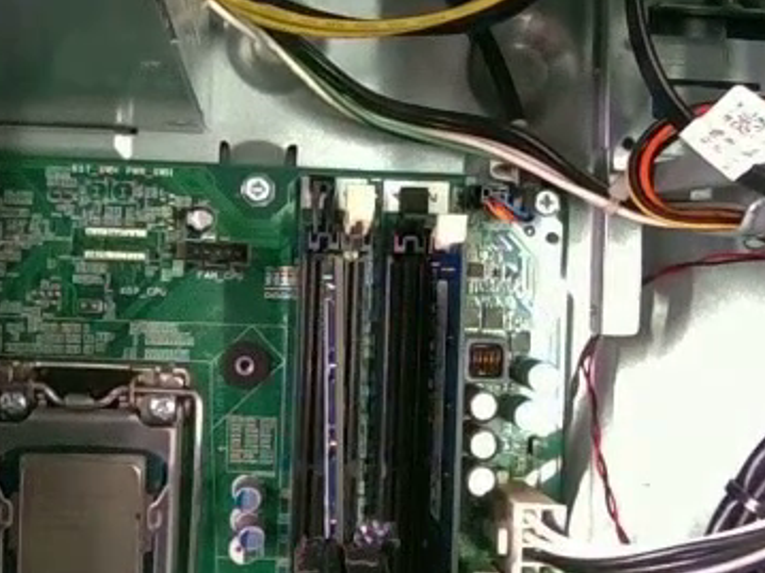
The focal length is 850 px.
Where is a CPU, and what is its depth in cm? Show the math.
Position in the image: (79, 518)
Edge pixels: (18, 522), (143, 522)
Apparent size = 143 - 18 = 125 px
Physical size ≈ 3.0 cm
Distance from the camera = focal length * physical size / apparent size = 850 * 3.0 / 125 = 20.4 cm
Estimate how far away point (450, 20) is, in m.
0.176
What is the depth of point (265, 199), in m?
0.211
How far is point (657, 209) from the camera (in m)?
0.195
